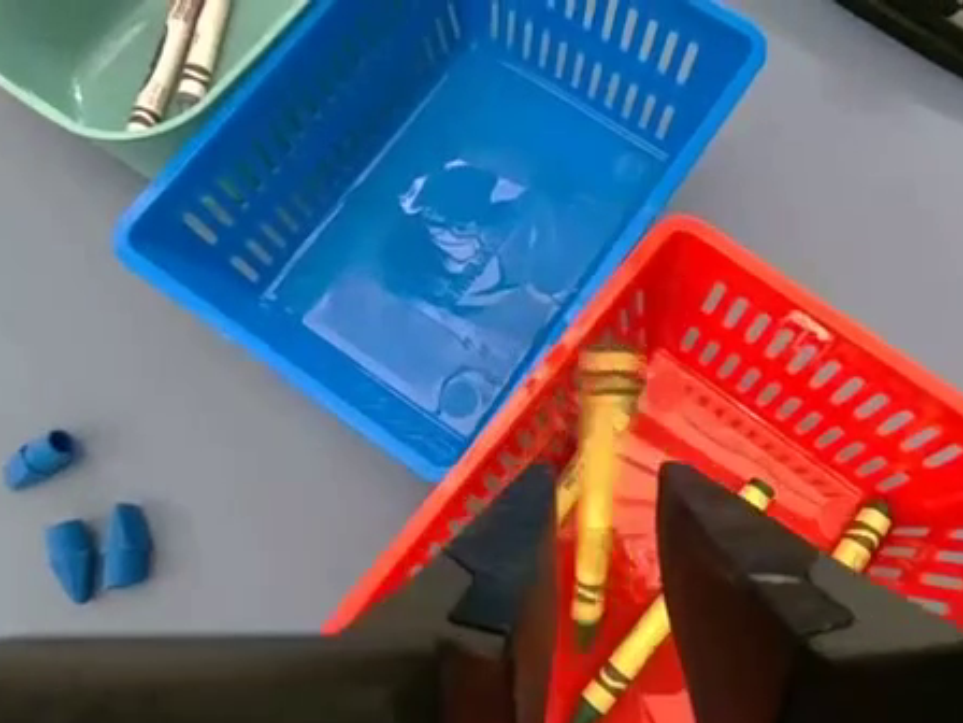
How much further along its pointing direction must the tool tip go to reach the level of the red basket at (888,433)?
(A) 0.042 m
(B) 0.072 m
B
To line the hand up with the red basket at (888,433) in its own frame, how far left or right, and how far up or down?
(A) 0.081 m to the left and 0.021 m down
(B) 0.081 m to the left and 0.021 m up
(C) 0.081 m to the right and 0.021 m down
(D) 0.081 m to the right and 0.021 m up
C
